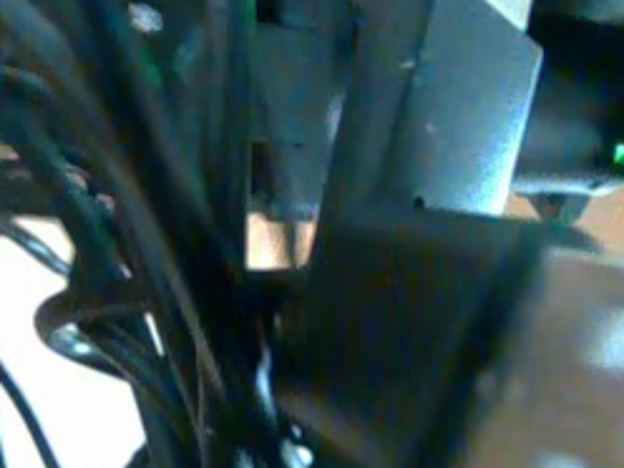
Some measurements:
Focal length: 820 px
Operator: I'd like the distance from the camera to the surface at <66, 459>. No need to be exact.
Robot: 49 cm.
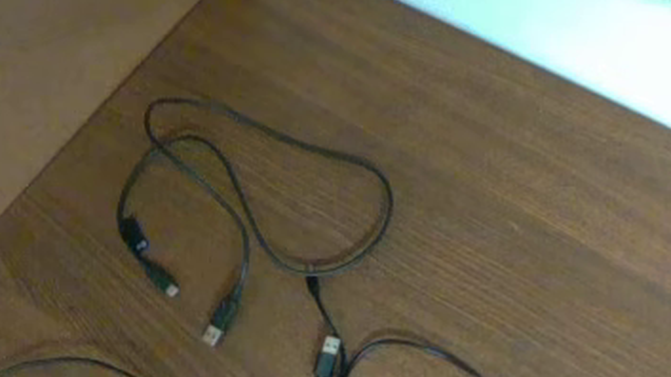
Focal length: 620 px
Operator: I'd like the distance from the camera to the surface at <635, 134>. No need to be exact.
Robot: 54 cm.
